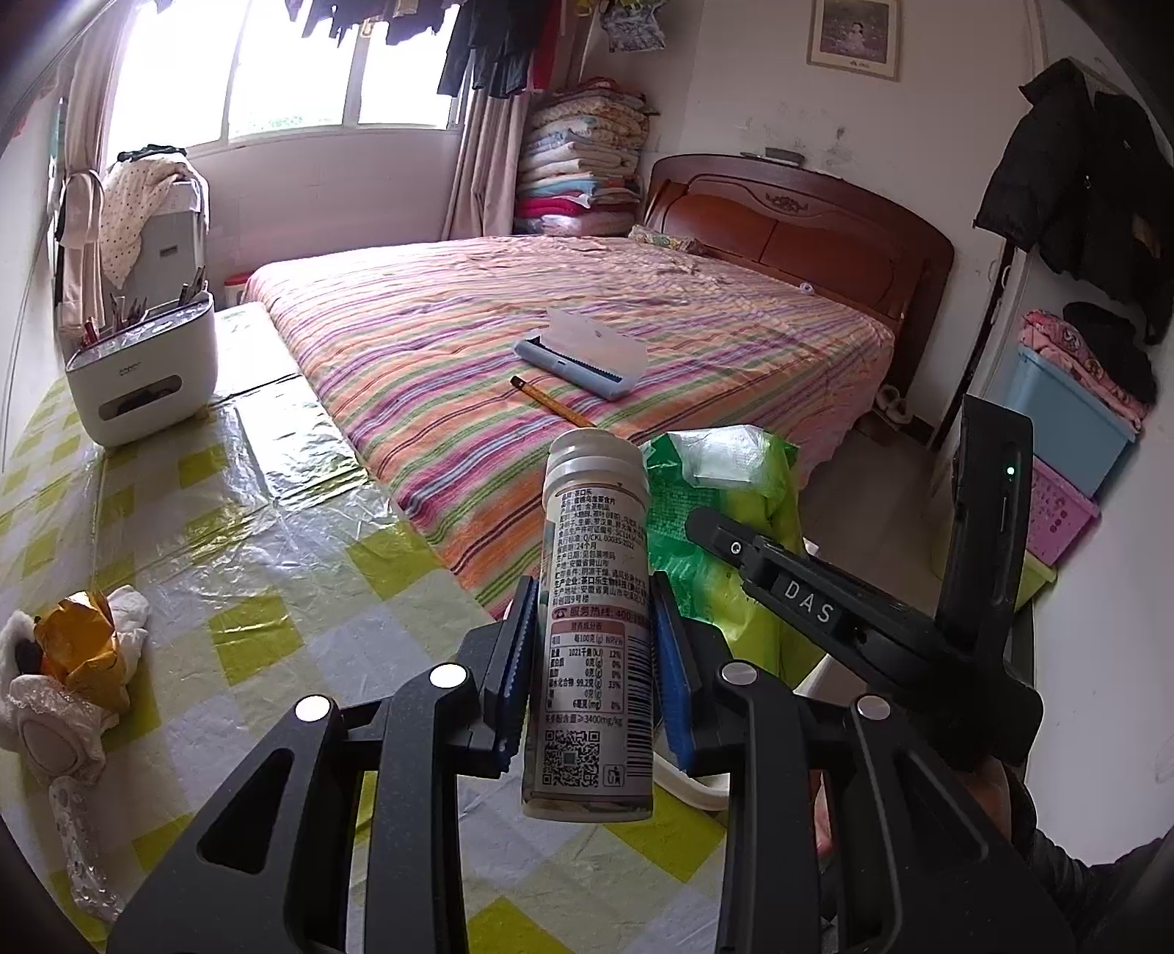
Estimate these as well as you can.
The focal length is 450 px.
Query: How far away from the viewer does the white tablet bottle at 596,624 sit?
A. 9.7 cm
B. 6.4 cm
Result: A.
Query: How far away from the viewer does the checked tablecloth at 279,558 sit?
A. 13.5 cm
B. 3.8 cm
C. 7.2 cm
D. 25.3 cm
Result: D.
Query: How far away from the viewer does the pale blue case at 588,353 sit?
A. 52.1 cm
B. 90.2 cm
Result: A.
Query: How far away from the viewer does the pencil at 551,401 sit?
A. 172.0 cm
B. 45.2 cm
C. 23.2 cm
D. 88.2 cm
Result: B.
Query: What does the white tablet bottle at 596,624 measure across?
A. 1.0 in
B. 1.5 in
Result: A.
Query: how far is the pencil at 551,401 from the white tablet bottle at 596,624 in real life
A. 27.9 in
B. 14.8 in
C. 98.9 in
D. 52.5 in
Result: B.
